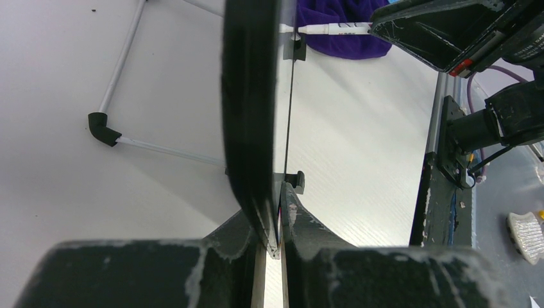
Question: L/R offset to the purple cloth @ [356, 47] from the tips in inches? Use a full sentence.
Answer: In the left-right direction, the purple cloth is displaced from the claw by 4.7 inches to the right.

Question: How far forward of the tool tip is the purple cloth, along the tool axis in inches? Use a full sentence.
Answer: The gripper's remaining advance to be level with the purple cloth is 11.5 inches.

